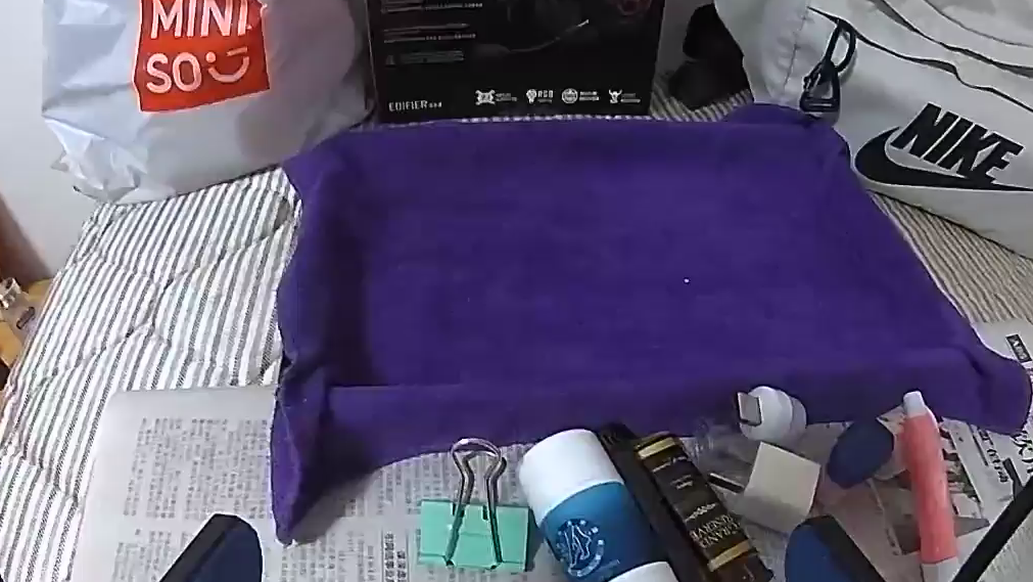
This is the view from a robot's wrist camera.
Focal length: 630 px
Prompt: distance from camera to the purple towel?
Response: 329 mm

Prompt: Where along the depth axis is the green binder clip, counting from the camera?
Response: 231 mm

